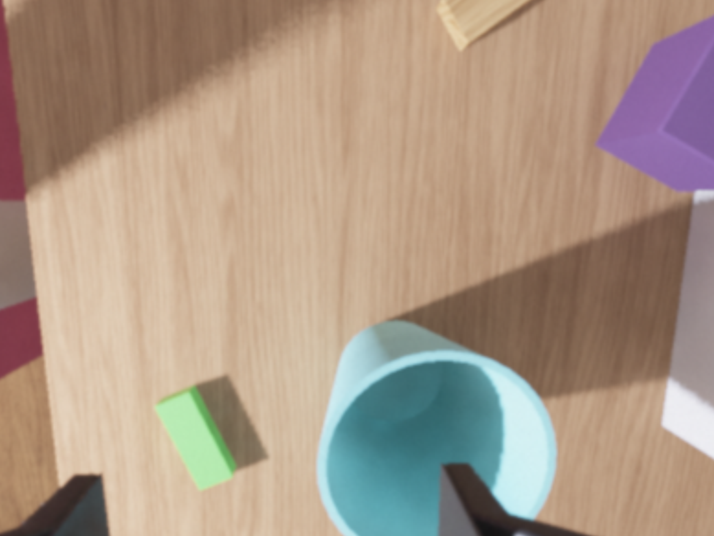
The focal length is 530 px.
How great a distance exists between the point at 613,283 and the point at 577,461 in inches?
4.27

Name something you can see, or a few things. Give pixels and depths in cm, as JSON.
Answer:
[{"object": "cup", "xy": [424, 432], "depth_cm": 28.1}, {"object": "block", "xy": [195, 437], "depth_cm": 28.0}]

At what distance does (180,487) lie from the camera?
0.297 metres

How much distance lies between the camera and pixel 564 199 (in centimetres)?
29.7

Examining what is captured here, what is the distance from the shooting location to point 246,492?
30.1 cm

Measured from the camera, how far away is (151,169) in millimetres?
277

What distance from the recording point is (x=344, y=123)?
0.283 metres

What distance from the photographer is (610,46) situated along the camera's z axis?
29.0 cm

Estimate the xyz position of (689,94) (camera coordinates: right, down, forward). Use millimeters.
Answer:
(138, -70, 241)

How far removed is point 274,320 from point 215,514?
0.127m

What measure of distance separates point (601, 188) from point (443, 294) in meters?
0.099

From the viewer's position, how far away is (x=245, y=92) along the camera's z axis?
0.277m

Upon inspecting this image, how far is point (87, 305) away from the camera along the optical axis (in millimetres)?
281

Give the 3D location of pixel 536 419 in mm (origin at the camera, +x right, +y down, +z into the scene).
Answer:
(66, 57, 194)
